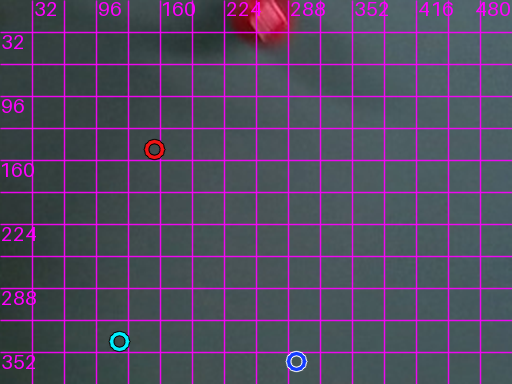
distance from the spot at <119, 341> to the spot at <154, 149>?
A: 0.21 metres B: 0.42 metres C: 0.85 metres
A
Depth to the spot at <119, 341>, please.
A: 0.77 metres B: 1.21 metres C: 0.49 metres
A
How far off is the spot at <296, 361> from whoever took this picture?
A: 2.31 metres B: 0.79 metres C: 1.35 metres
B
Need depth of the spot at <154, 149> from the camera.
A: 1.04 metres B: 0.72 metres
B
